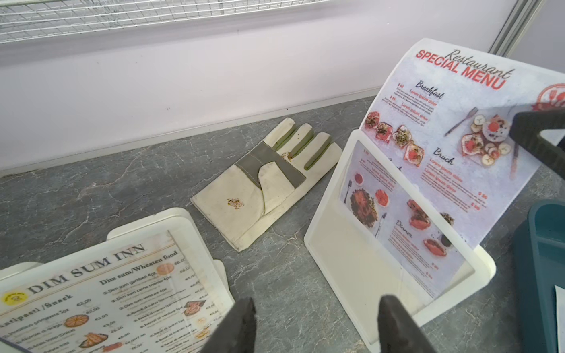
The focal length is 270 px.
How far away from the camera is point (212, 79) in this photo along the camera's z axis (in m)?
0.523

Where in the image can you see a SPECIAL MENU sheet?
[448,131]

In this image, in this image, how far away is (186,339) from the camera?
33.0 centimetres

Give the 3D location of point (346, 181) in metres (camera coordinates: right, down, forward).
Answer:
(0.070, 0.004, 0.289)

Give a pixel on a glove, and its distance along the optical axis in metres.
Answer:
(268, 180), 0.491 metres

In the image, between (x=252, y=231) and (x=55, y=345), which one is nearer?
(x=55, y=345)

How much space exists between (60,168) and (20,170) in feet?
0.229

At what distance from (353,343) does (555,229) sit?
0.356m

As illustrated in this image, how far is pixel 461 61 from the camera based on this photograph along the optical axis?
0.617 feet

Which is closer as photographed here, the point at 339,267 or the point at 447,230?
the point at 447,230

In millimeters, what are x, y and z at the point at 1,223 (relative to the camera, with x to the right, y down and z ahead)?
(-443, 68, 487)

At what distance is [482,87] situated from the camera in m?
0.174

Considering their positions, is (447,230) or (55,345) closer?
(447,230)

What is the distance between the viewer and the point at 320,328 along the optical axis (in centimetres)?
37.1

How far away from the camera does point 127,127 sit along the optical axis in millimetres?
556

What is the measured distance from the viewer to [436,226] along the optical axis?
21.0cm

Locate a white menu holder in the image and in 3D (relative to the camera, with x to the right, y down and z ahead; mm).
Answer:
(356, 256), at (87, 86, 312)

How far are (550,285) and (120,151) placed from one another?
75.3cm

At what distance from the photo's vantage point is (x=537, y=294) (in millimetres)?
318

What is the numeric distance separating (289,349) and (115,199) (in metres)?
0.364
